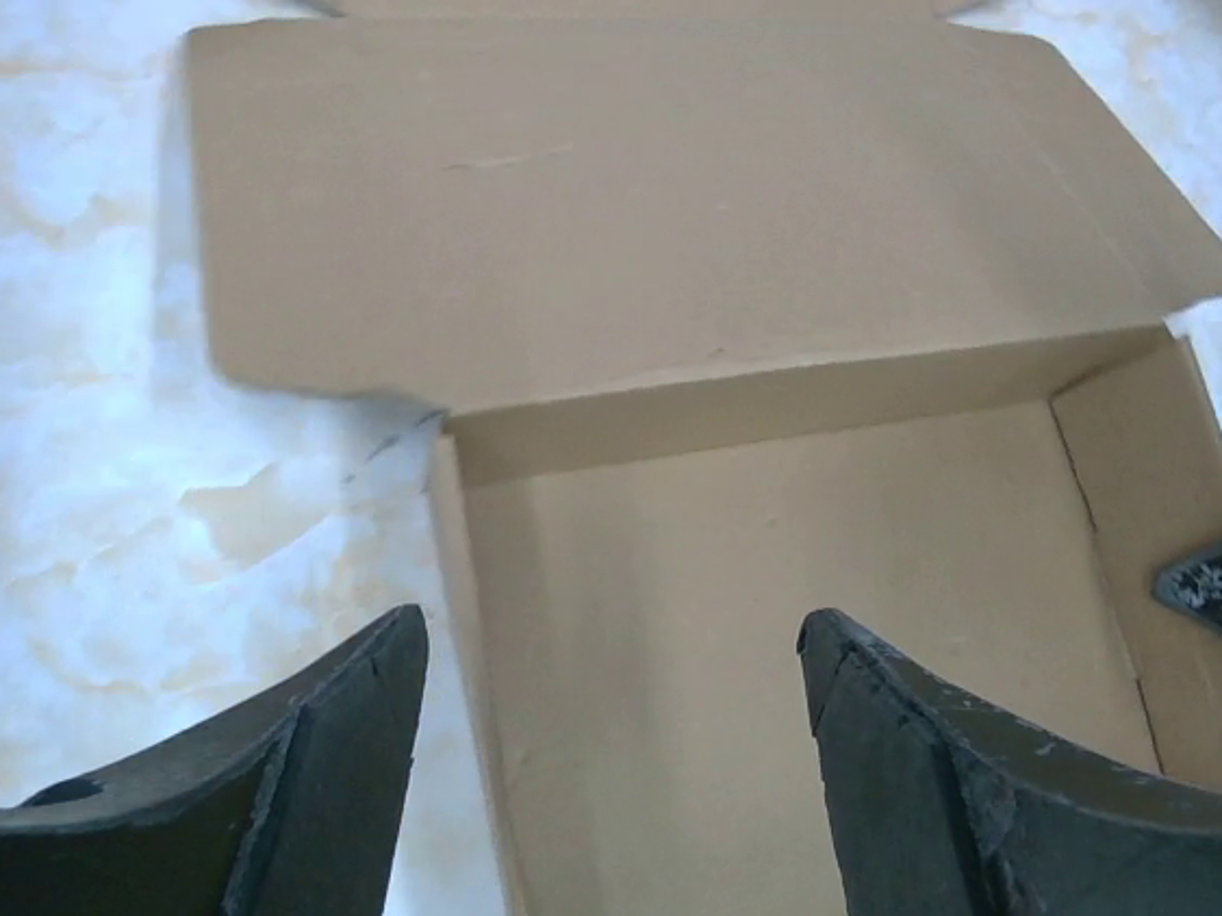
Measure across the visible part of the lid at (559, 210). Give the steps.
Real span: about 34.7 cm
Edge pixels: (203, 221), (1177, 193)
Span in the image = sqrt((1177 - 203)^2 + (221 - 193)^2) = 974 px
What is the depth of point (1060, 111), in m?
0.325
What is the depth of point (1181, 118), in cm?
40.8
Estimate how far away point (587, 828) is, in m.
0.268
